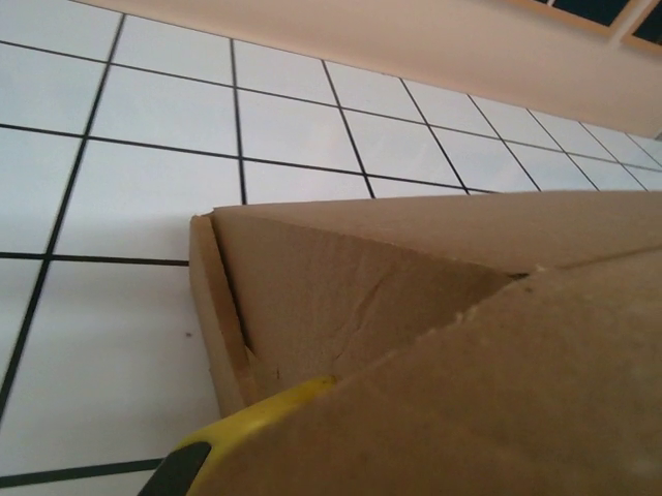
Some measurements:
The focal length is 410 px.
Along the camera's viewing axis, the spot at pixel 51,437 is 15.3 cm out.
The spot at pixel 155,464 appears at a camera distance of 15.7 cm.
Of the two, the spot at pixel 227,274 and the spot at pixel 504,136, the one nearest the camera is the spot at pixel 227,274.
